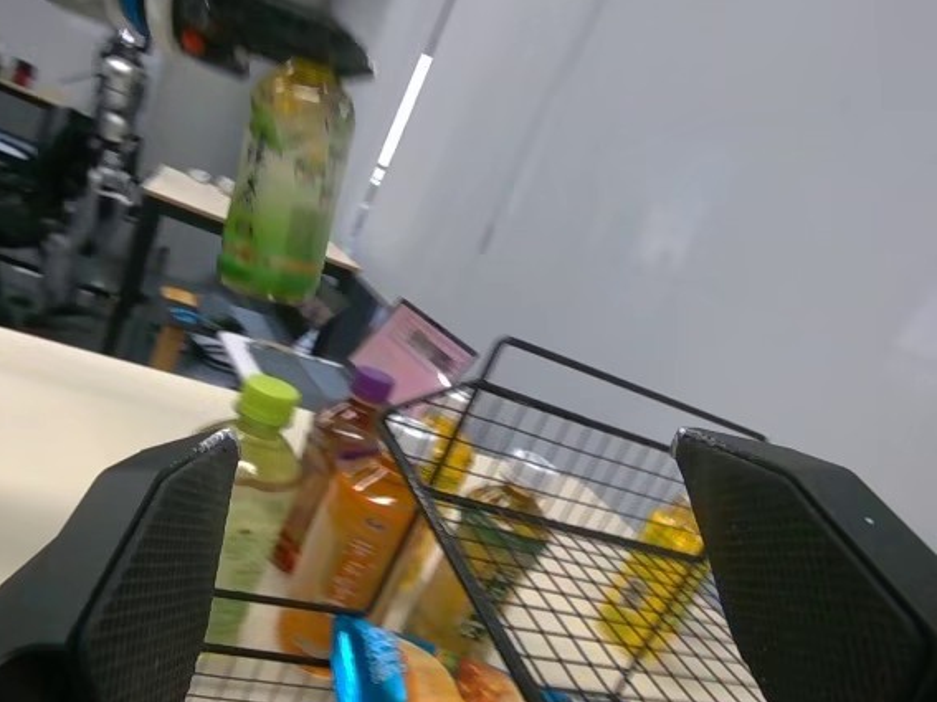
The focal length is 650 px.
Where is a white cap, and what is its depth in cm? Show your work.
Location: (527, 469)
Edges: (504, 462), (554, 479)
Size in pixels = √((554 − 504)² + (479 − 462)²) = 53 px
Real size ≈ 3.2 cm
Depth = focal length × real size / size in pixels = 650 × 3.2 / 53 = 39.2 cm
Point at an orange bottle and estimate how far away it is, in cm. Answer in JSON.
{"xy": [362, 522], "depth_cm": 35.9}
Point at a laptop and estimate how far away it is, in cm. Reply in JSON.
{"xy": [410, 346], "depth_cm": 137.9}
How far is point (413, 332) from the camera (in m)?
1.401
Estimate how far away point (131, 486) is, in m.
0.073
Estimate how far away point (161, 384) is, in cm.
68.1
